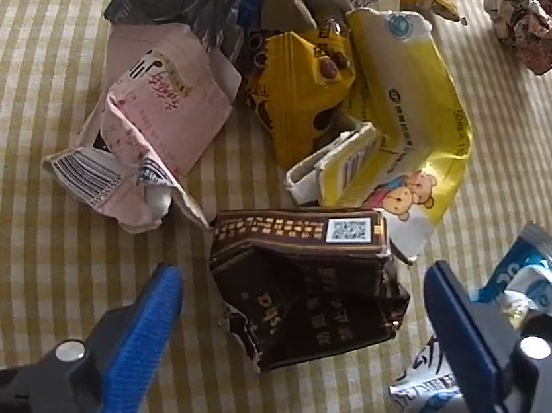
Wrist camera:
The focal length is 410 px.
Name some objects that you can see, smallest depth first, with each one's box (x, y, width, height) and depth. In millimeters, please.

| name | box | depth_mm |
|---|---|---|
| crumpled brown box | [210, 210, 199, 162] | 113 |
| crumpled pink carton | [44, 24, 196, 209] | 122 |
| yellow snack wrapper | [248, 17, 107, 152] | 140 |
| yellow snack wrapper | [291, 9, 180, 252] | 152 |

